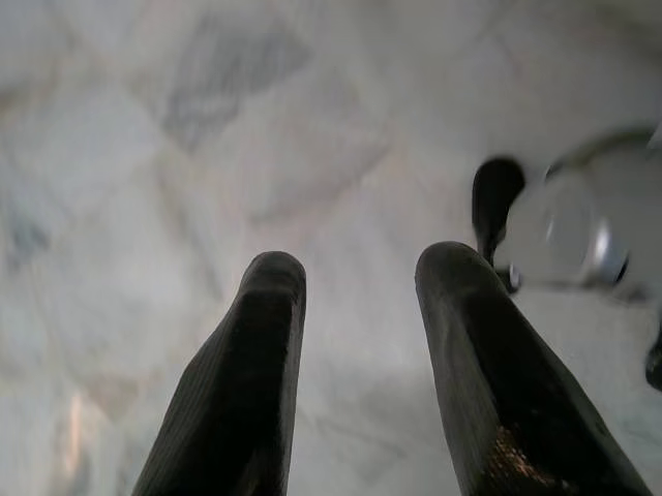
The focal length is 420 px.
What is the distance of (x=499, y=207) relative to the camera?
563 mm

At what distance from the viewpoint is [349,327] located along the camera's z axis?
0.655 metres

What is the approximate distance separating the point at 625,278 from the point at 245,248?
0.539 m

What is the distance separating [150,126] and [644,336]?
80.0cm

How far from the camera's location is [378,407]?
2.174 ft

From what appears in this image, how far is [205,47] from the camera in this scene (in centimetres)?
63.8

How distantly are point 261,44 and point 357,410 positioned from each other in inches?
22.79

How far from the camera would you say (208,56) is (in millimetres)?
639

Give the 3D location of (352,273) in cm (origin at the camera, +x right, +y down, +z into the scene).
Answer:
(2.8, 3.8, 64.3)

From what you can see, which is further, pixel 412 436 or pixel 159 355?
pixel 159 355

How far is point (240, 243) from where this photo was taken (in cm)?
66.8

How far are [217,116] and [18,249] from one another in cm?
47.5

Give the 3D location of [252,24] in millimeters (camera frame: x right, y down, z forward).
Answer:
(-119, -331, 620)

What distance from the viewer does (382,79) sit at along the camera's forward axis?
0.596 meters

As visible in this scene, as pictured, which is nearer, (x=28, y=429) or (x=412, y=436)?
(x=412, y=436)

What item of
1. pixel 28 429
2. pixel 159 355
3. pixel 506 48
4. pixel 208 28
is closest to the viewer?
pixel 506 48

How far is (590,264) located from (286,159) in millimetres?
486

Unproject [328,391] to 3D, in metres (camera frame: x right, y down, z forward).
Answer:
(-0.009, 0.228, 0.672)

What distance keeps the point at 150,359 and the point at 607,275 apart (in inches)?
28.09

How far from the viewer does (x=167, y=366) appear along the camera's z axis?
72.6 cm

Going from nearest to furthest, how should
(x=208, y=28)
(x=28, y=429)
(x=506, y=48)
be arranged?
(x=506, y=48) < (x=208, y=28) < (x=28, y=429)

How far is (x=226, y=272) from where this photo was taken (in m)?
0.680

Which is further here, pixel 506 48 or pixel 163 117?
pixel 163 117
